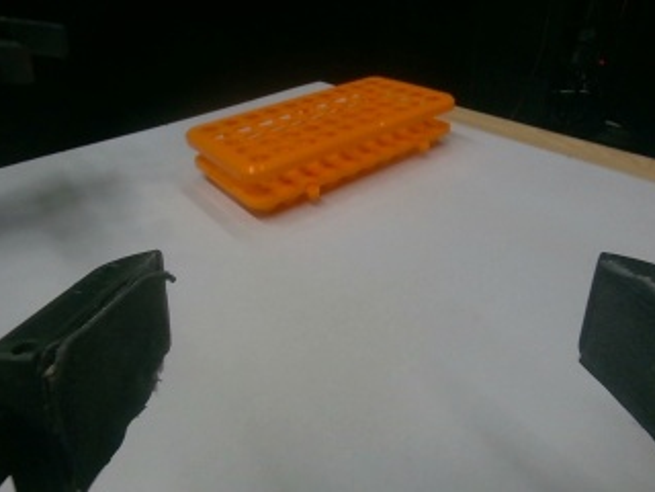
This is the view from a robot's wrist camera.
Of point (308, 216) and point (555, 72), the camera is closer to point (308, 216).
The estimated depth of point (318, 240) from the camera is 0.336 metres.
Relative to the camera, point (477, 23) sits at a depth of 1.413 metres.
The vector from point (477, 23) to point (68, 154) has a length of 1.338 metres.
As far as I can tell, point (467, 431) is 0.203 metres from the camera.
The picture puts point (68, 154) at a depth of 0.511 metres.
